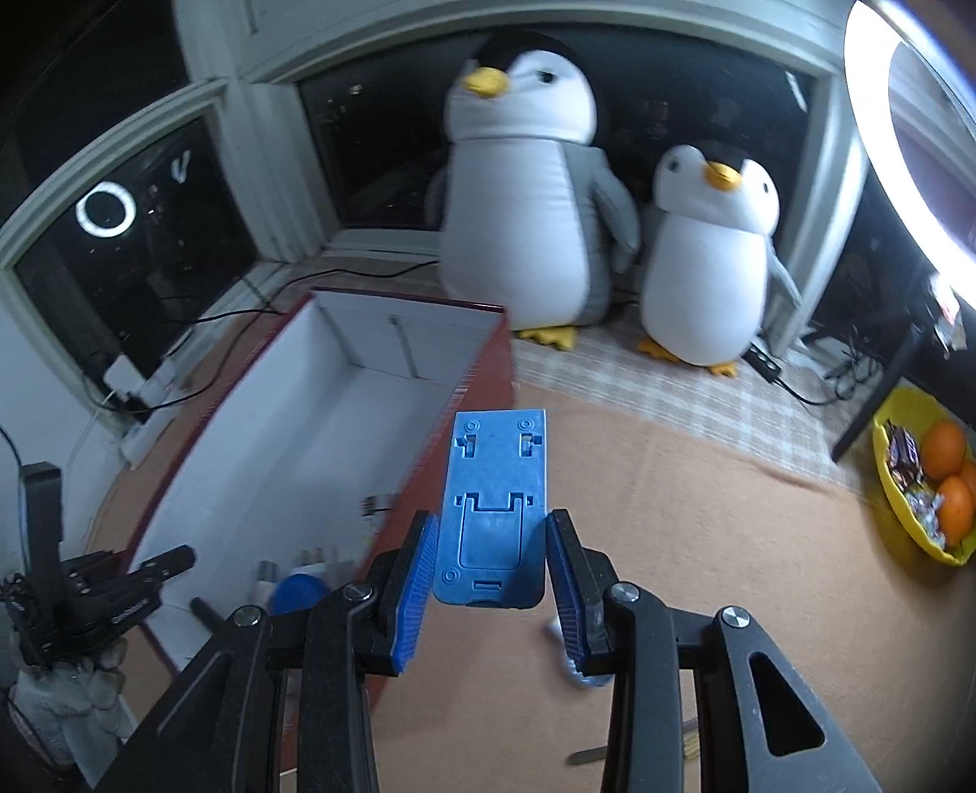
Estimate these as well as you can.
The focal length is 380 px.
Q1. What width must the gripper clear to close on the flat blue plastic phone stand @ <496, 510>? Report lengths in millimeters.
A1. 35 millimetres.

Q2. What's the range from the camera to the flat blue plastic phone stand @ <496, 510>? Report lengths in millimeters.
A2. 121 millimetres.

Q3. How far away from the viewer does the box @ <342, 391> sit? Report lengths in millimeters.
A3. 355 millimetres.

